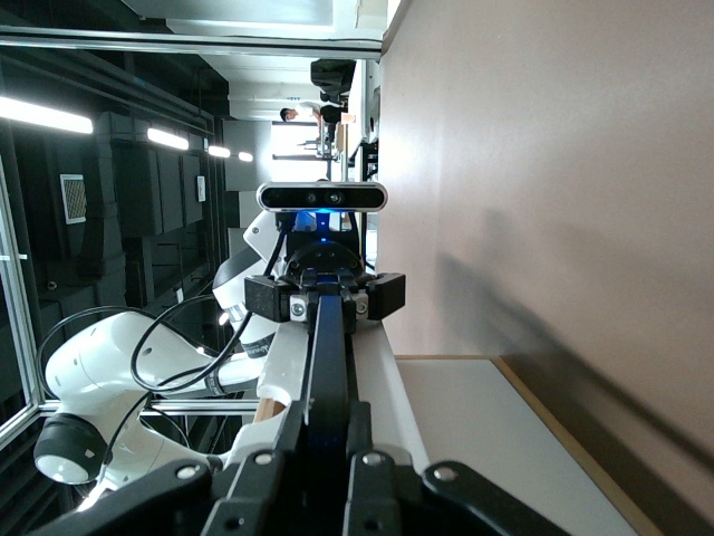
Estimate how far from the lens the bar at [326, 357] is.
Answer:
Approximately 7.0 inches.
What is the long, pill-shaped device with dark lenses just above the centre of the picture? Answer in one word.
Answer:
Camera
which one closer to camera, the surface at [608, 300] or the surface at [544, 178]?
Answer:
The surface at [608, 300] is closer.
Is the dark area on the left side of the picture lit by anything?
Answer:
Yes, a row of bright white lights glows there, looking overexposed against the dark surroundings.
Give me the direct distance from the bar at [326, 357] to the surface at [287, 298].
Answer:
Best guess: 5.1 inches.
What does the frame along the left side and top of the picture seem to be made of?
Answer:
Silvery metal, likely aluminium
